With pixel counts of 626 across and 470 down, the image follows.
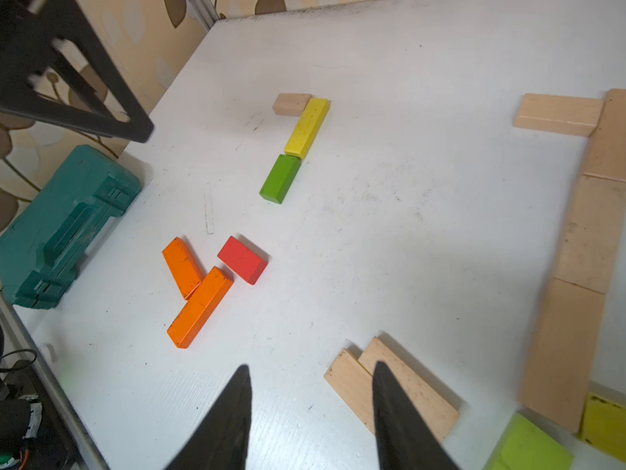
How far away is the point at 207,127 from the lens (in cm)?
46.4

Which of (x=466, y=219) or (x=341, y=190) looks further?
(x=341, y=190)

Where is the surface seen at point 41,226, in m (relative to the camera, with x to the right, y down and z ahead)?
(-0.449, -0.014, 0.416)

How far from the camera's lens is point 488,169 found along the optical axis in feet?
0.882

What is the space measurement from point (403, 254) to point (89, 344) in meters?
0.431

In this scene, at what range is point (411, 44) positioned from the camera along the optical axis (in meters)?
0.372

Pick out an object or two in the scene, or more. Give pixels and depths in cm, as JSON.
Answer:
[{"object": "pale block", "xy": [350, 391], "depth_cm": 22.2}]

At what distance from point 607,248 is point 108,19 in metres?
0.835

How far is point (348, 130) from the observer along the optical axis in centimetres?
34.9

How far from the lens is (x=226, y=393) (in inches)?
3.08

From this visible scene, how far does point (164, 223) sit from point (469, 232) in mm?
408

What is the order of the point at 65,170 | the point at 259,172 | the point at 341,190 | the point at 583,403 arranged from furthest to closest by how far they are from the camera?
the point at 65,170, the point at 259,172, the point at 341,190, the point at 583,403

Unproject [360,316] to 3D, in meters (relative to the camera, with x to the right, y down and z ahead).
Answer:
(0.045, 0.072, 0.254)

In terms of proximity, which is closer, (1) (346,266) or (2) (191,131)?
(1) (346,266)

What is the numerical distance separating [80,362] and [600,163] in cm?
60.9

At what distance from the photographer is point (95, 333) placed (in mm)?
361

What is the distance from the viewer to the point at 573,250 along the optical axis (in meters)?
0.207

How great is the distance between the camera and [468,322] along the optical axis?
225 mm
